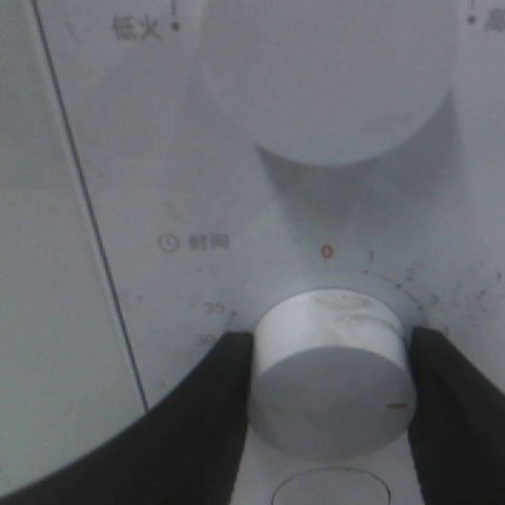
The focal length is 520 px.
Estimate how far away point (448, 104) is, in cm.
9.4
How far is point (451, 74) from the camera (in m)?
0.08
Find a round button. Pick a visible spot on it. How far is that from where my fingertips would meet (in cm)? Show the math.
Where the fingertips would meet: at (329, 368), depth ≈ 12.0 cm
Round button: at (329, 81), depth ≈ 7.5 cm
Forward = object depth − fingertip depth = 7.5 − 12.0 = -4.5 cm
Right of the fingertips ≈ 0.0 cm
Down from the fingertips ≈ -5.3 cm
Distance = √(forward² + right² + down²) = √((-4.5)² + 0.0² + (-5.3)²) = 7.0 cm
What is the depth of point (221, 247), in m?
0.11
